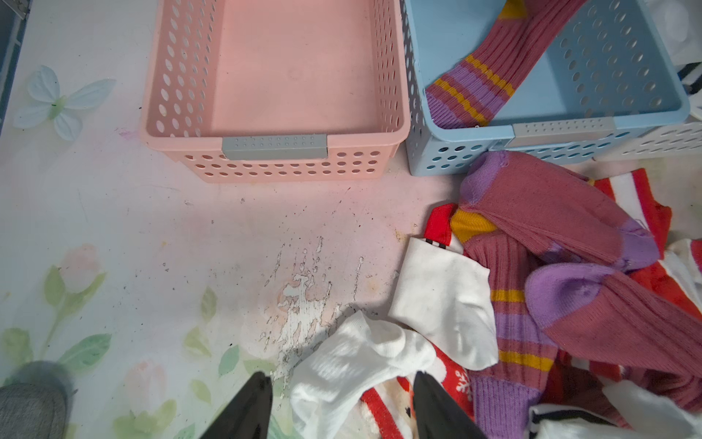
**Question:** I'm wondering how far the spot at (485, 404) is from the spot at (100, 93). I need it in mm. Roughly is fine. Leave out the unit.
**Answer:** 502

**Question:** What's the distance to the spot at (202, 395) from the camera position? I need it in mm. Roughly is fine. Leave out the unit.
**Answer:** 220

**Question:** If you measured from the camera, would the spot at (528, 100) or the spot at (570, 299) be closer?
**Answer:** spot at (570, 299)

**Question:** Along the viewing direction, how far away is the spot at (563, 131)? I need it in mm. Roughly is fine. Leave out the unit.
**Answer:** 189

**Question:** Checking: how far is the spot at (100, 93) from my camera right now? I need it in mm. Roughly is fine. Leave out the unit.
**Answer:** 296

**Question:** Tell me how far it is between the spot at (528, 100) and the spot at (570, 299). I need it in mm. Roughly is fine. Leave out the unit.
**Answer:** 219

